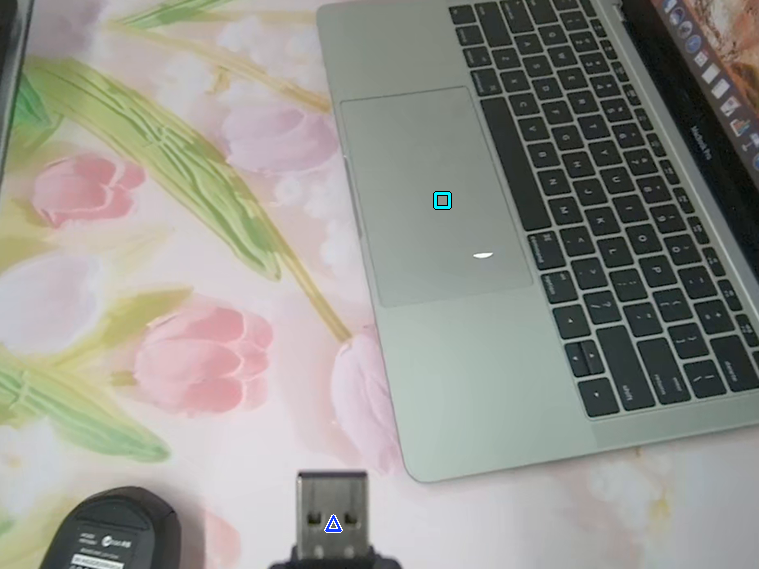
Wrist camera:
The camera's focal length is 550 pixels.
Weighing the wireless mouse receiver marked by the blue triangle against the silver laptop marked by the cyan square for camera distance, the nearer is the wireless mouse receiver.
